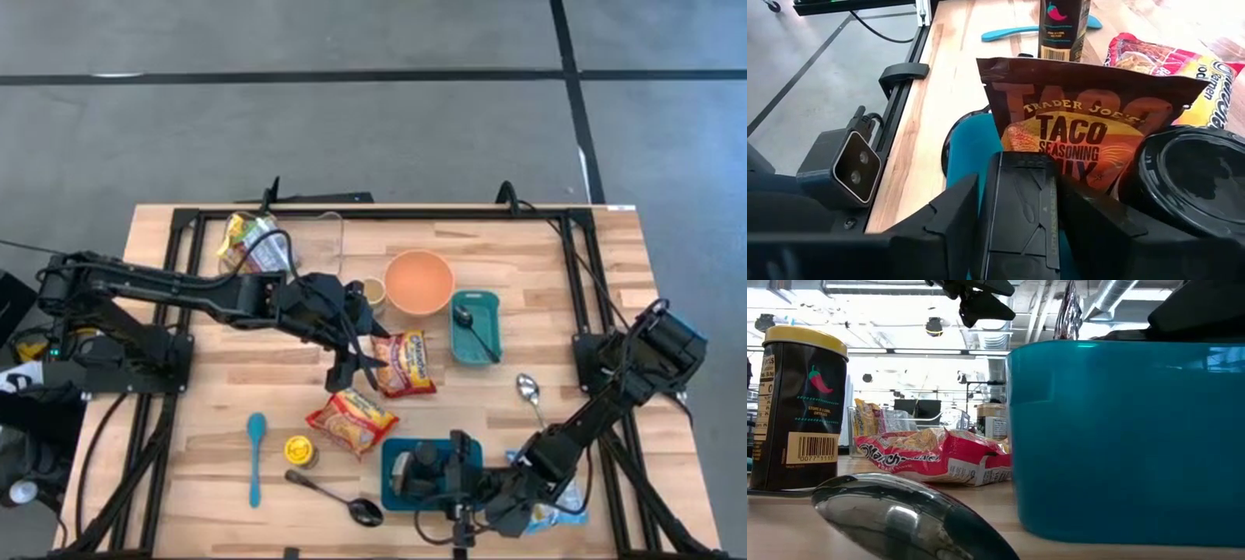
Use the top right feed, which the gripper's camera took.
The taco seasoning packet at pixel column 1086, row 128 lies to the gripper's right.
